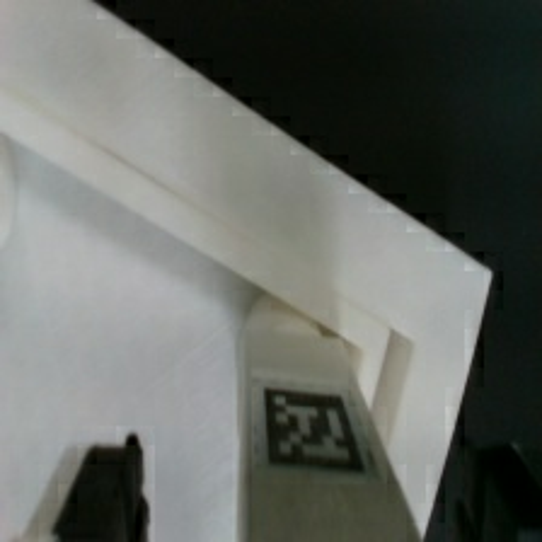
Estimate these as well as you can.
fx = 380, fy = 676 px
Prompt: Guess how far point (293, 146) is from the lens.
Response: 0.110 meters

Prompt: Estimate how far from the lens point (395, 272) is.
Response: 0.118 meters

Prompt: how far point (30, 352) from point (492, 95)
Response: 0.176 meters

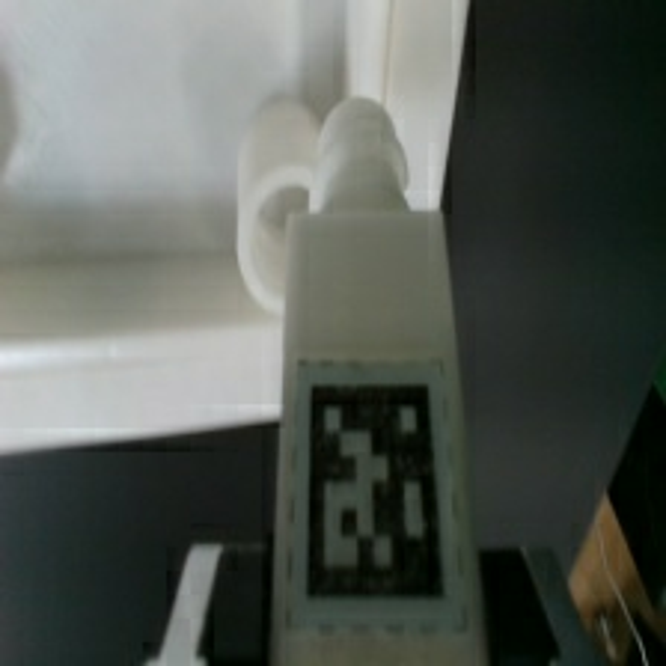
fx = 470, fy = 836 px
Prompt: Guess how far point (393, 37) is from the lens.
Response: 0.125 meters

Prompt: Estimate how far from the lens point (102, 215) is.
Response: 0.157 meters

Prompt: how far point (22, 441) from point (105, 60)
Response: 0.075 meters

